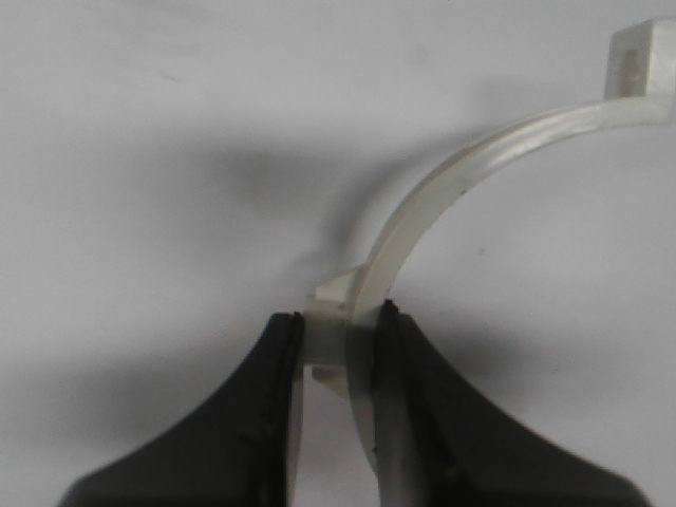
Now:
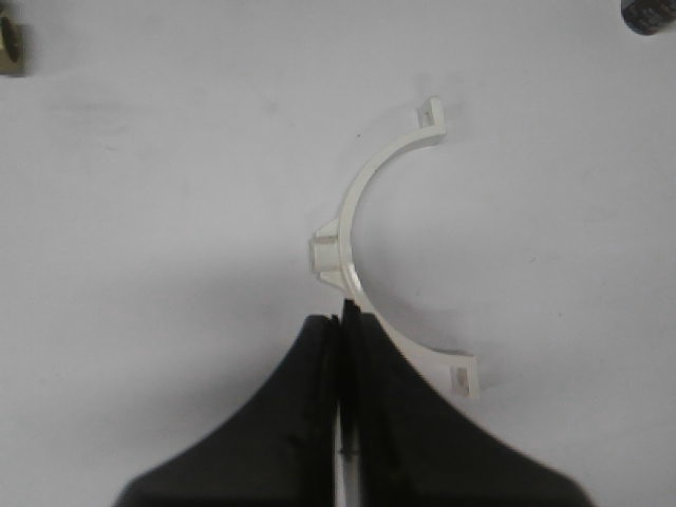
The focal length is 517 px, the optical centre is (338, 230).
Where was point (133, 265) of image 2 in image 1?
[171, 250]
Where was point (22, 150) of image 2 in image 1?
[24, 39]
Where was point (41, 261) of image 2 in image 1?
[33, 221]
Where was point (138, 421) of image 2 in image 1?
hidden
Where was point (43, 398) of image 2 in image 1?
[14, 425]
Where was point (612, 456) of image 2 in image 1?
out of view
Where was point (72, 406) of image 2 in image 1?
[54, 441]
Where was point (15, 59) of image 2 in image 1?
out of view
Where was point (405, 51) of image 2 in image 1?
out of view
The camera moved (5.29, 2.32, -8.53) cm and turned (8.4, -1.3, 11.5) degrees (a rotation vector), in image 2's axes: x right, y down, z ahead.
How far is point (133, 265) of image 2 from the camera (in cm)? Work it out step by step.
In image 1: (171, 250)
Lens distortion: small
Without the rotation = (171, 250) rotated by (-8.4, 1.3, -11.5) degrees = (195, 358)
Disparity in y = 358 - 265 = 93 px
Pixels from centre = 358 - 230 = 128 px
Depth = (focal length * move down - pixels from centre * move ahead) / disparity = (517 * 2.32 - 128 * (-8.53)) / 93 = (1199.44 - (-1091.84)) / 93 = 2291.28 / 93 = 24.6 cm
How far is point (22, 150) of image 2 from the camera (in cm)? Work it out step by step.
In image 1: (24, 39)
Lens distortion: small
Without the rotation = (24, 39) rotated by (-8.4, 1.3, -11.5) degrees = (27, 184)
Disparity in y = 184 - 150 = 34 px
Pixels from centre = 184 - 230 = -46 px
Depth = (focal length * move down - pixels from centre * move ahead) / disparity = (517 * 2.32 - (-46) * (-8.53)) / 34 = (1199.44 - 392.38) / 34 = 807.06 / 34 = 23.7 cm
